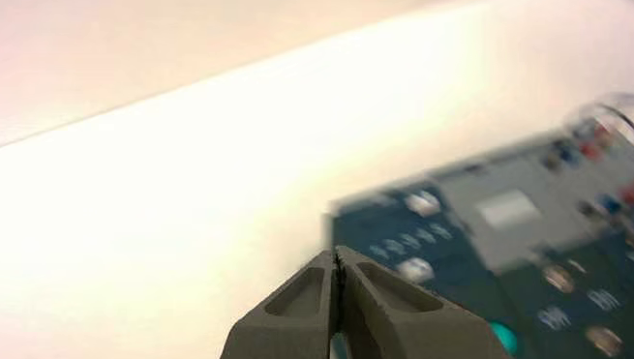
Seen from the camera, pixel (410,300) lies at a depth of 3.7 inches.
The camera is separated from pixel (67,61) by 19.5 inches.
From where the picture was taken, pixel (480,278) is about 13.4 inches away.
